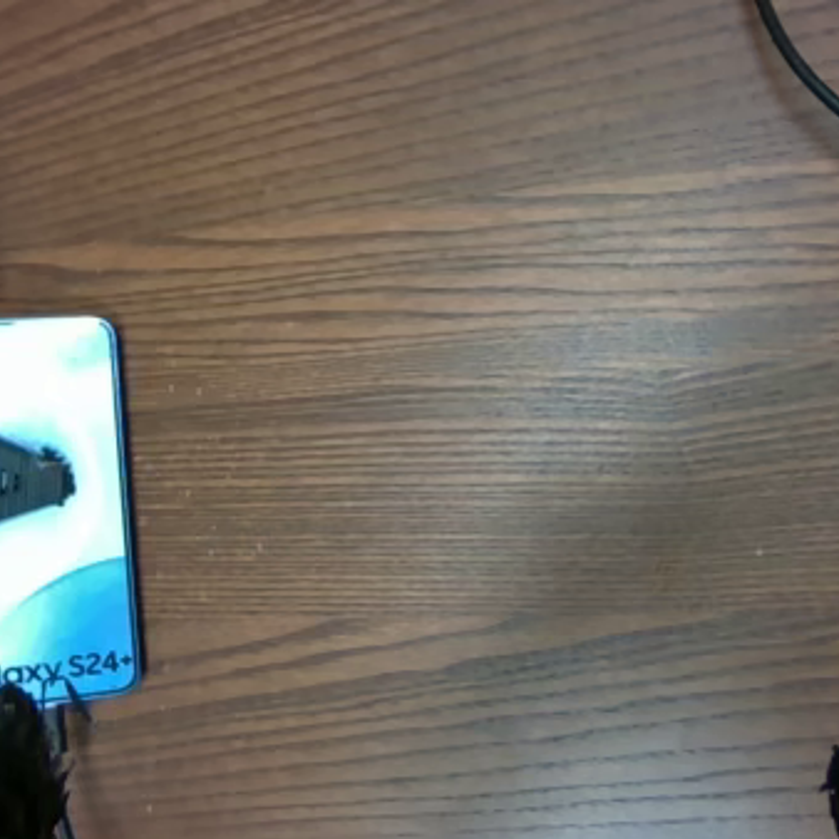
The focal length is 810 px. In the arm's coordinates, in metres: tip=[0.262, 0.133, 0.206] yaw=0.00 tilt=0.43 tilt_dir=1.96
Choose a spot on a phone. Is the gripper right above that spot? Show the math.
Phone: pixel (35, 579)
Going straight down, the gripper lands at: (566, 519)
Gap right in the image ≈ -0.221 m
Gap up in the image ≈ -0.031 m
Image right, in the arm's axes = (cos(yaw), sin(yaw)) = (cos(0.00), sin(0.00)) = (1.000, 0.000)
Image up, in the arm's axes = (-sin(yaw), cos(yaw)) = (0.000, 1.000)
Move = gap right × image right + gap up × image up = -0.221 × (1.000, 0.000) + (-0.031) × (0.000, 1.000) = (-0.221, -0.031) m
Goal = tip + move = (0.262, 0.133) + (-0.221, -0.031) = (0.041, 0.102) m
Distance to move = √((-0.221)² + (-0.031)²) = 0.223 m
Lined up (within 0.02 m)? 0.223 ≥ 0.02, so no
